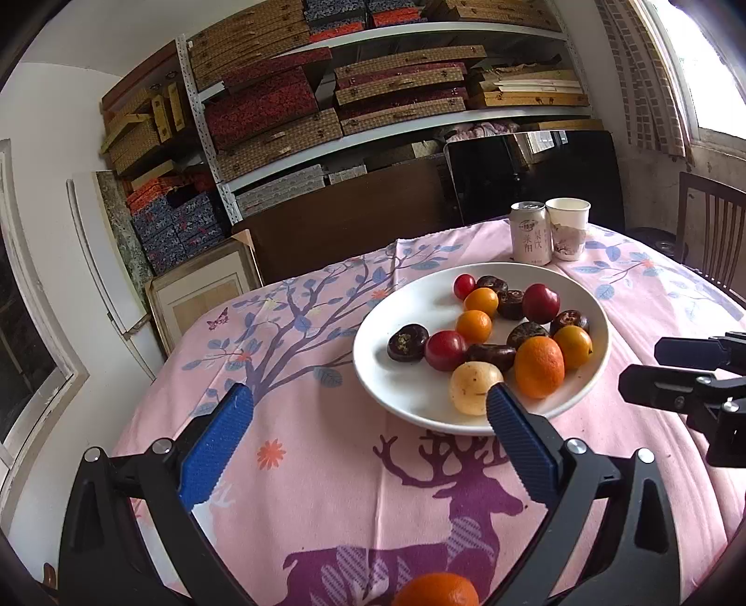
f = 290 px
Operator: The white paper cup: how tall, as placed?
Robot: 82 millimetres
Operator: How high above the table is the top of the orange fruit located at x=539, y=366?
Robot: 52 millimetres
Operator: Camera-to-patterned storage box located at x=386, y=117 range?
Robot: 974 millimetres
